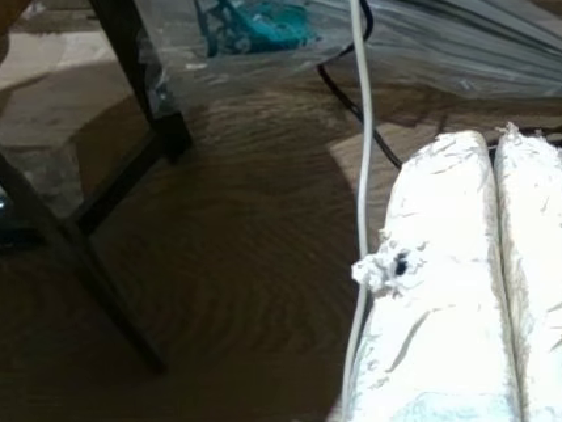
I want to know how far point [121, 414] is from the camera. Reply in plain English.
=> From where the picture was taken, point [121, 414] is about 75.2 cm away.
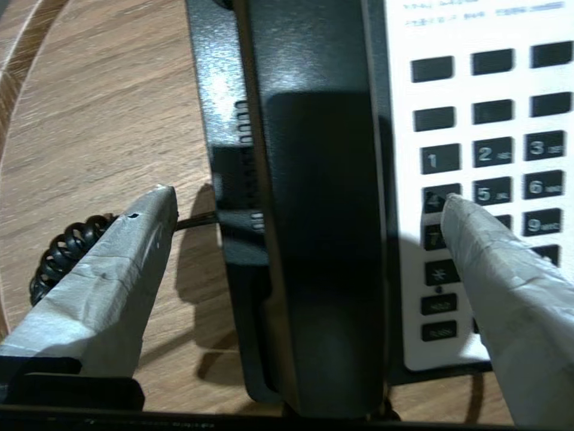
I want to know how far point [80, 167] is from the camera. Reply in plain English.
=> From where the picture was taken, point [80, 167] is about 19.5 cm away.
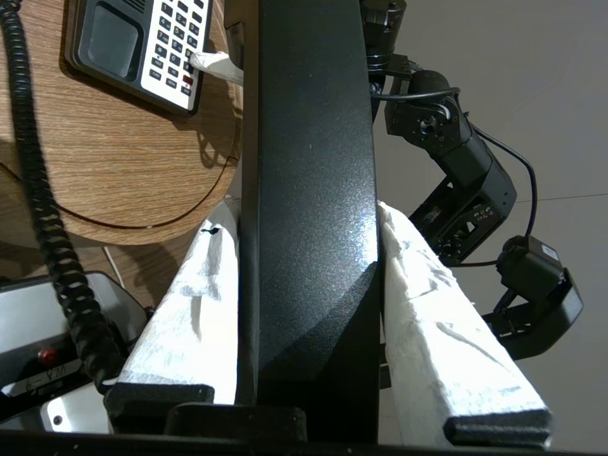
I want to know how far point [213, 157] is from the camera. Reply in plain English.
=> From where the picture was taken, point [213, 157] is about 55.1 cm away.
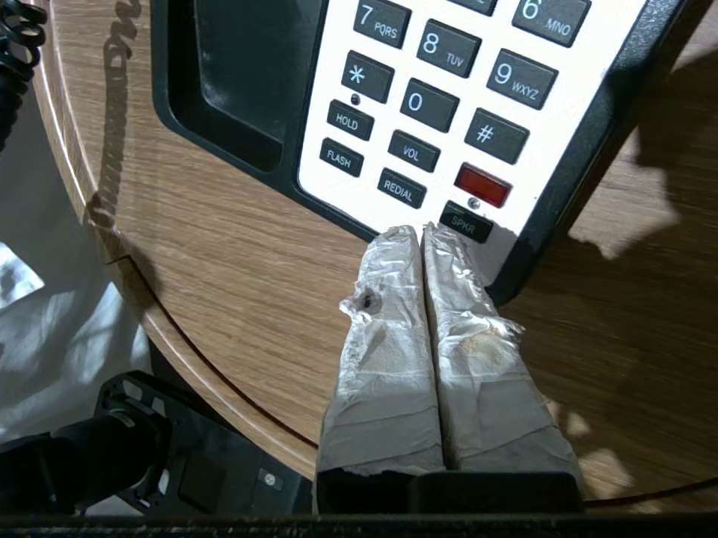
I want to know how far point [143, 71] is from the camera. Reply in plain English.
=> From where the picture was taken, point [143, 71] is about 21.3 cm away.
